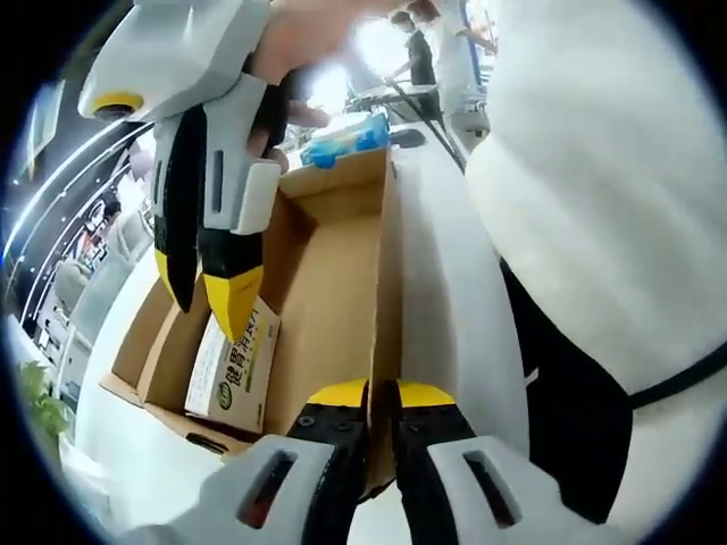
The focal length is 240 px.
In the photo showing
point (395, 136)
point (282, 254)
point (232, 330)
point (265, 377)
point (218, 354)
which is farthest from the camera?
point (395, 136)

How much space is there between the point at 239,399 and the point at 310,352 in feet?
0.251

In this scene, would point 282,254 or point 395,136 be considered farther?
point 395,136

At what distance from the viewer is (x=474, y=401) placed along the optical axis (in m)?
0.145

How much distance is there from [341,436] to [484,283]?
18.9 centimetres

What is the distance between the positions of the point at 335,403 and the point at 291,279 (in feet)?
0.676

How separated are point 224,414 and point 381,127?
358 millimetres

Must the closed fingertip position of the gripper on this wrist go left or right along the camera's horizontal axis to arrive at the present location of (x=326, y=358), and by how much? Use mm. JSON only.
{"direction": "left", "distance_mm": 39}

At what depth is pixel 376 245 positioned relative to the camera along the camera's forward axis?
0.270 m

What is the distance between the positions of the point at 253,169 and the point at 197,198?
0.213 feet

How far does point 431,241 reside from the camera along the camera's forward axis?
0.262m

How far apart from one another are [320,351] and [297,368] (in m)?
0.027

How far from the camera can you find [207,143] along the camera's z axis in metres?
0.072

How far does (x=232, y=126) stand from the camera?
70mm

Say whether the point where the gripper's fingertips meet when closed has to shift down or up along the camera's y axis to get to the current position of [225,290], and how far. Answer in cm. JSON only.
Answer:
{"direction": "up", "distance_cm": 4.5}

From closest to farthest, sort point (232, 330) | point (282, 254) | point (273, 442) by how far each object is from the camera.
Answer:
point (273, 442), point (232, 330), point (282, 254)

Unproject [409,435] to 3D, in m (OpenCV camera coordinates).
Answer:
(0.010, 0.050, 0.064)

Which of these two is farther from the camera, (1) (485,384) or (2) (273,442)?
(1) (485,384)

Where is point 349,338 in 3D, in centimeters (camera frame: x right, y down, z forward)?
(-2.3, 5.2, 19.9)

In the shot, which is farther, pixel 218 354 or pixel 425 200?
pixel 425 200

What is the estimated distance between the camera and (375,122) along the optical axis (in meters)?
0.271

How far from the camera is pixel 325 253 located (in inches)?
11.11

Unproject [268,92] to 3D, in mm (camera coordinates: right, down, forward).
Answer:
(-44, -76, 69)

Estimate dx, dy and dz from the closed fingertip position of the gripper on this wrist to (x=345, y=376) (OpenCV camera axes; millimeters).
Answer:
(-21, 27, 52)

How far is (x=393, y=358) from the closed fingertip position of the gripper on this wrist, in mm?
25

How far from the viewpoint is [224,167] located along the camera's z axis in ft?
0.252

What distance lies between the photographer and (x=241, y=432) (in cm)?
14.1
